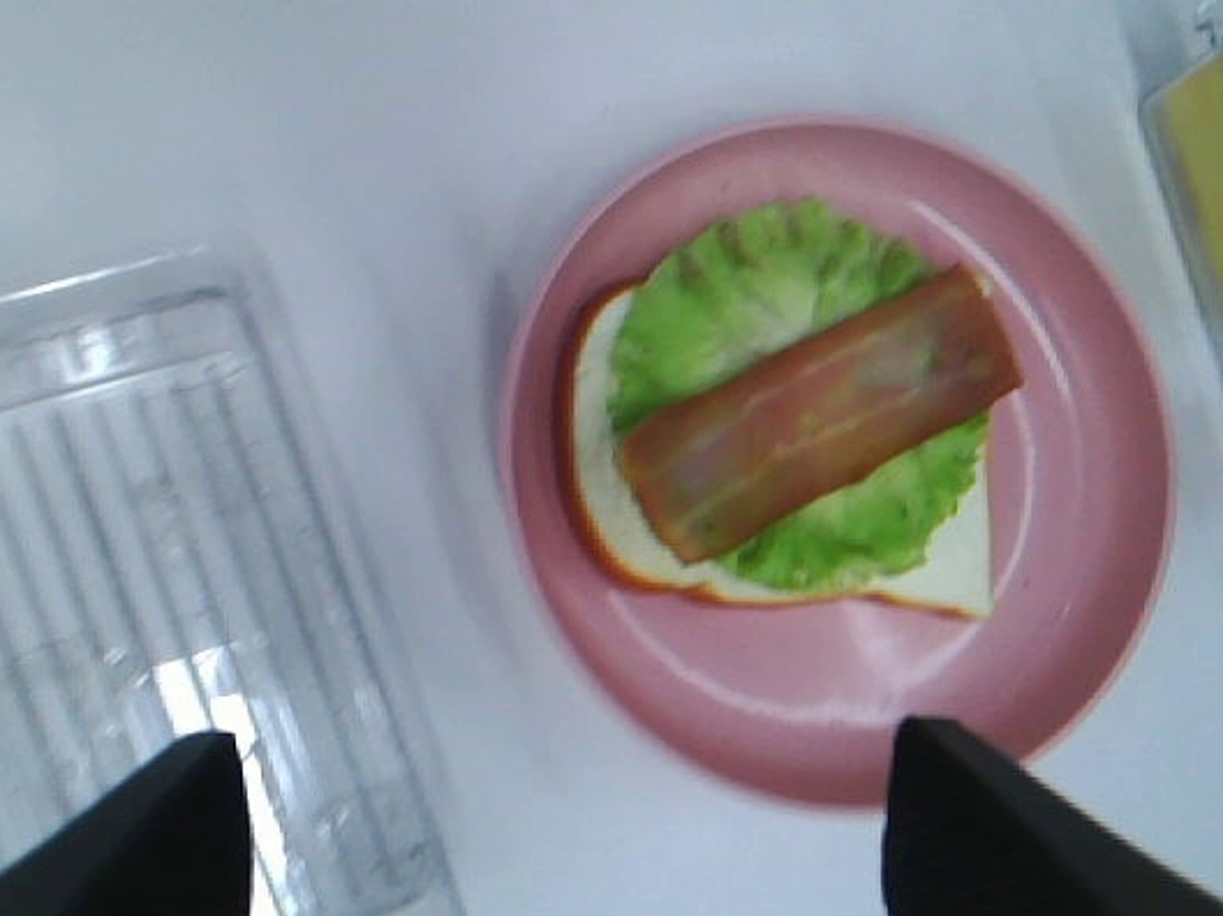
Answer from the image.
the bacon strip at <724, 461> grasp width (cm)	4.3
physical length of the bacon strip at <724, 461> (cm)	12.1
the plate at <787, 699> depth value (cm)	35.3
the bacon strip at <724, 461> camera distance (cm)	32.4
